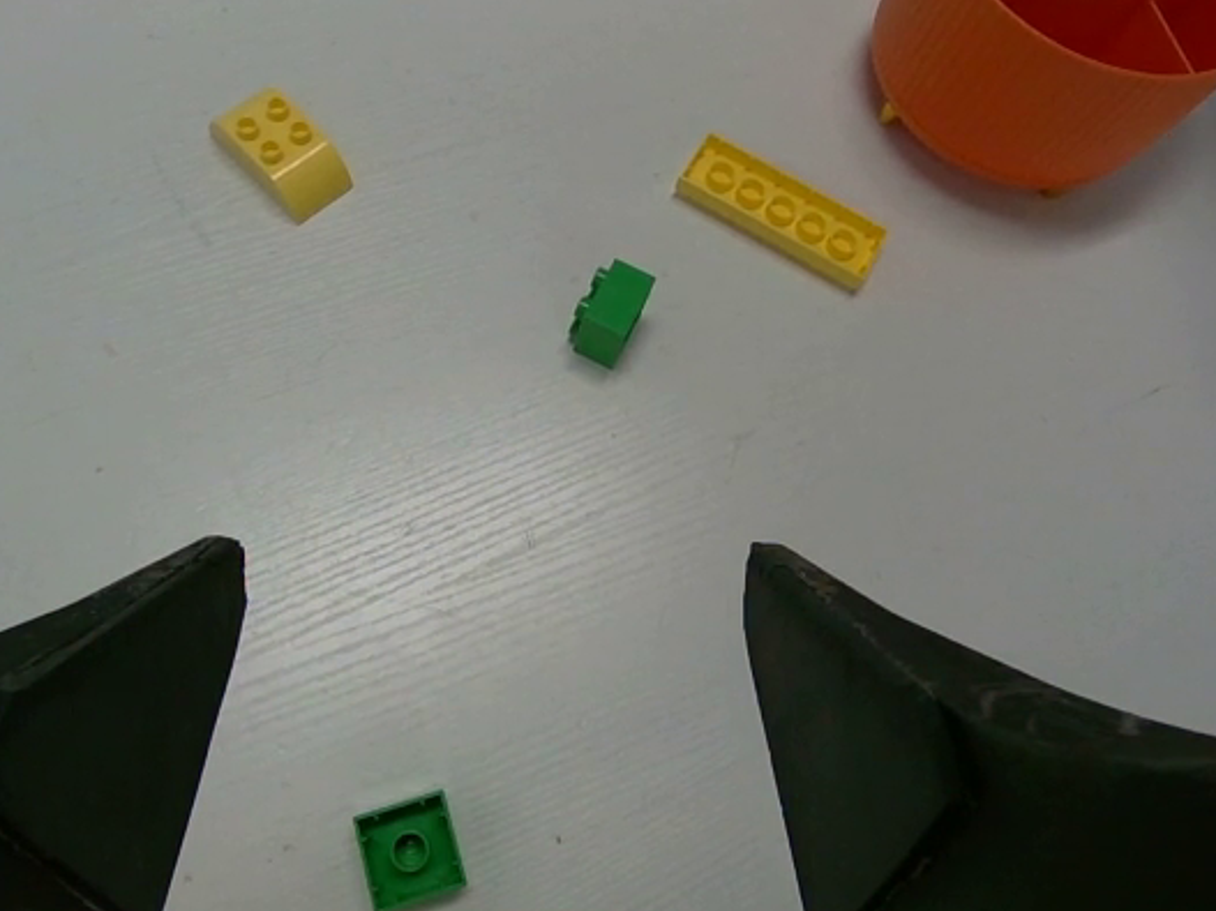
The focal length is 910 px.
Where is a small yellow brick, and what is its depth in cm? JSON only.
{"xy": [266, 134], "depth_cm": 39.4}
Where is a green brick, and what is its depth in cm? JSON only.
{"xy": [603, 321], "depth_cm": 36.4}
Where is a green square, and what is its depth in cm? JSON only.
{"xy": [409, 840], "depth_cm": 31.2}
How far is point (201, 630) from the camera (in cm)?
13.2
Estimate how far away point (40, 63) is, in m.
0.416
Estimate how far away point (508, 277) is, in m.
0.402
